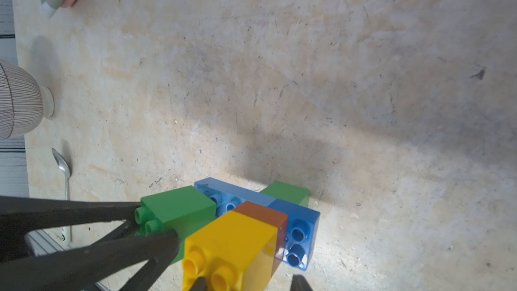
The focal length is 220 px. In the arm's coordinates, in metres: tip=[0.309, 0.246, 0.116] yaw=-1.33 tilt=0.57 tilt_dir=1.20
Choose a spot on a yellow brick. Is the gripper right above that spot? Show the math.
Yellow brick: at (229, 251)
Spot straight below the gripper: (254, 280)
Gap right in the image: about -0.008 m
Gap up in the image: about 0.014 m
Image right, in the arm's axes = (cos(yaw), sin(yaw)) = (cos(-1.33), sin(-1.33)) = (0.238, -0.971)
Image up, in the arm's axes = (-sin(yaw), cos(yaw)) = (0.971, 0.238)
Move = gap right * image right + gap up * image up = -0.008 * (0.238, -0.971) + 0.014 * (0.971, 0.238) = (0.012, 0.011) m
New position = tip + move = (0.309, 0.246) + (0.012, 0.011) = (0.321, 0.257) m
Distance to move = sqrt(0.012^2 + 0.011^2) = 0.016 m
Lined up (within 0.02 m)? 0.016 < 0.02, so yes
